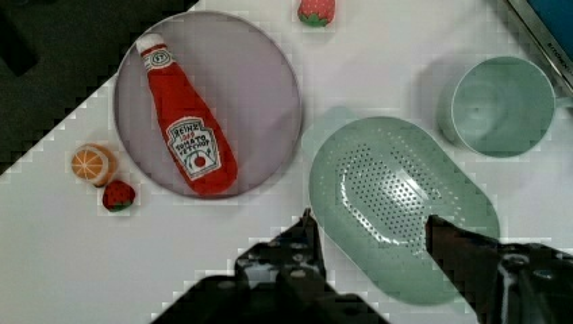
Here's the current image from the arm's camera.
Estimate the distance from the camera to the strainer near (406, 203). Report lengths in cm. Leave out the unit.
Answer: 52.7
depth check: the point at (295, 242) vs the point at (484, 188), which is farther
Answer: point at (484, 188)
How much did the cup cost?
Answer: The photo can't show what the cup cost.
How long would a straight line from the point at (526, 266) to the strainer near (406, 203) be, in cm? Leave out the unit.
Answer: 41.7
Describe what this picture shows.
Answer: A black gripper hovers over a white surface holding a grey plate with a red ketchup bottle on it, a green strainer, a green cup, two strawberries and a small orange citrus piece.
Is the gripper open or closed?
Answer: The gripper is open, with a wide gap between its two black fingers.
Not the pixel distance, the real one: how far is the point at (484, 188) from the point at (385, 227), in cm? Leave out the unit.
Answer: 17.0
